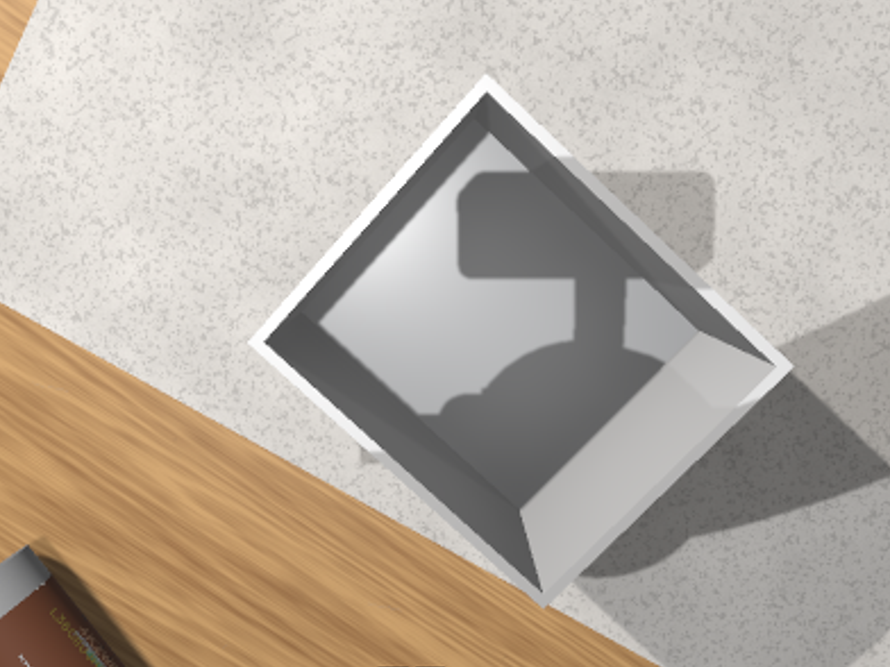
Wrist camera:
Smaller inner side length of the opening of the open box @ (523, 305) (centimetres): 9.5 centimeters
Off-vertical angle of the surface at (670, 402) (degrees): 0 deg
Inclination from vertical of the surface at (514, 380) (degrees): 90 deg
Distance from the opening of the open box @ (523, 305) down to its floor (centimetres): 9.2 centimeters
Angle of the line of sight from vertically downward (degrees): 7 deg
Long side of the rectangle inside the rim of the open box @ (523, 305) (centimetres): 11.4 centimeters
